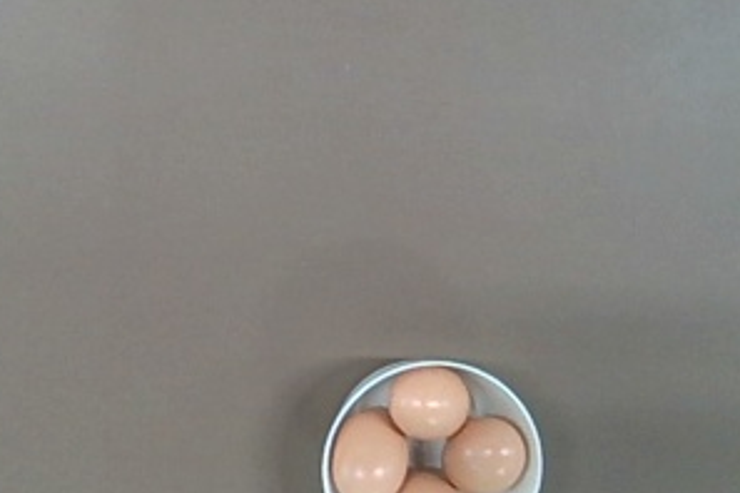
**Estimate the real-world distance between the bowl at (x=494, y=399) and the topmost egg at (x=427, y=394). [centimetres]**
4.6 centimetres

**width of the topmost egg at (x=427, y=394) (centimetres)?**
4.4 centimetres

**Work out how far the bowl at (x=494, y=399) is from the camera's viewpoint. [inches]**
20.9 inches

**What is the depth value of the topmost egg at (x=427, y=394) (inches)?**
20.1 inches

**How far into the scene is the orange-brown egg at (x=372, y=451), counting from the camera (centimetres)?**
51.3 centimetres

